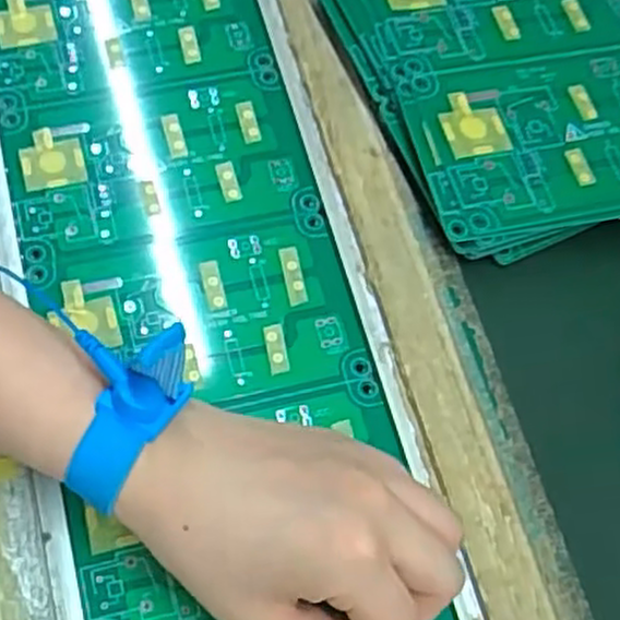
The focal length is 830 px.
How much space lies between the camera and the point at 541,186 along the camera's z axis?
37.5 centimetres

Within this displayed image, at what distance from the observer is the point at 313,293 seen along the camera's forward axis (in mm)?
374

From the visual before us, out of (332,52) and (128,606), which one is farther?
(332,52)

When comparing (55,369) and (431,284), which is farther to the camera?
(431,284)

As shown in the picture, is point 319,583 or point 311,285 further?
point 311,285

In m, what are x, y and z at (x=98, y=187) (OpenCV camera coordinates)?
(-0.098, -0.057, 0.388)

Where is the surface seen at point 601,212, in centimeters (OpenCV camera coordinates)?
(12.7, -4.2, 37.9)

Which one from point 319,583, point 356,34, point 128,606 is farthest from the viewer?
point 356,34

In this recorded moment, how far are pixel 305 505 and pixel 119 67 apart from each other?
260mm

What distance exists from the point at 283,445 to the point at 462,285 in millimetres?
126

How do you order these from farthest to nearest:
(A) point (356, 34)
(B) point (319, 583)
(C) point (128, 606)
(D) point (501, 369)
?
(A) point (356, 34)
(D) point (501, 369)
(C) point (128, 606)
(B) point (319, 583)

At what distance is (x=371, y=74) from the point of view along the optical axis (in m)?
0.400

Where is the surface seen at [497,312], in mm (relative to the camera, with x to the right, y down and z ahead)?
(81, 2, 368)

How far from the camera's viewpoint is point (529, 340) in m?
0.366

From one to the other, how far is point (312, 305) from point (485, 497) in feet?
0.361

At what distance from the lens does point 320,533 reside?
258 mm

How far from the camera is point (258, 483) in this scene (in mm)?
269

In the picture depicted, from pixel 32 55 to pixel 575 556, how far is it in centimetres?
33.9

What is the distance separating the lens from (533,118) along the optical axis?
0.391 metres

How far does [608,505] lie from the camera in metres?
0.339

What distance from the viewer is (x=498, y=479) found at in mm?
335

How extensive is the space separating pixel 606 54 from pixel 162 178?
21.7 cm

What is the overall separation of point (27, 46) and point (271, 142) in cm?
13.2
